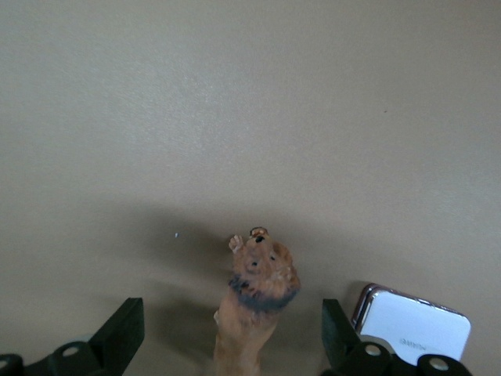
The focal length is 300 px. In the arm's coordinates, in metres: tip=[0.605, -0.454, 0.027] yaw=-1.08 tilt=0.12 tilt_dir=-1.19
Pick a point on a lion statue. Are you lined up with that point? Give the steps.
Lion statue: at (257, 301)
Going straight down, the gripper lands at: (233, 306)
Gap right in the picture ≈ 0.009 m
Gap up in the picture ≈ 0.017 m
Picture right, in the arm's axes = (cos(yaw), sin(yaw)) = (cos(-1.08), sin(-1.08)) = (0.471, -0.882)
Picture up, in the arm's axes = (-sin(yaw), cos(yaw)) = (0.882, 0.471)
Move = gap right × picture right + gap up × picture up = 0.009 × (0.471, -0.882) + 0.017 × (0.882, 0.471) = (0.019, 0.000) m
Target = tip + move = (0.605, -0.454) + (0.019, 0.000) = (0.624, -0.454) m
Distance to move = √(0.019² + 0.000²) = 0.019 m
Lined up (within 0.02 m)? 0.019 < 0.02, so yes
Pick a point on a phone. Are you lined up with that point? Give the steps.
Phone: at (413, 330)
Going straight down, the gripper lands at: (233, 306)
Gap right in the picture ≈ 0.125 m
Gap up in the picture ≈ -0.041 m
Picture right, in the arm's axes = (cos(yaw), sin(yaw)) = (cos(-1.08), sin(-1.08)) = (0.471, -0.882)
Picture up, in the arm's axes = (-sin(yaw), cos(yaw)) = (0.882, 0.471)
Move = gap right × picture right + gap up × picture up = 0.125 × (0.471, -0.882) + (-0.041) × (0.882, 0.471) = (0.023, -0.130) m
Target = tip + move = (0.605, -0.454) + (0.023, -0.130) = (0.628, -0.584) m
Distance to move = √(0.023² + (-0.130)²) = 0.132 m
Lined up (within 0.02 m)? 0.132 ≥ 0.02, so no
